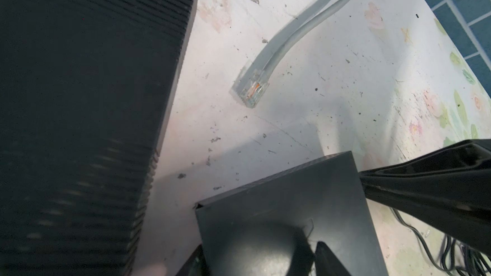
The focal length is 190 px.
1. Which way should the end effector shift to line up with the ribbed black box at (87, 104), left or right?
Left.
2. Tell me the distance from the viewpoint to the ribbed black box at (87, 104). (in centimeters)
About 7.0 cm.
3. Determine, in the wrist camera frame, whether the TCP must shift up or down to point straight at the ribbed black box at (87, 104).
Up.
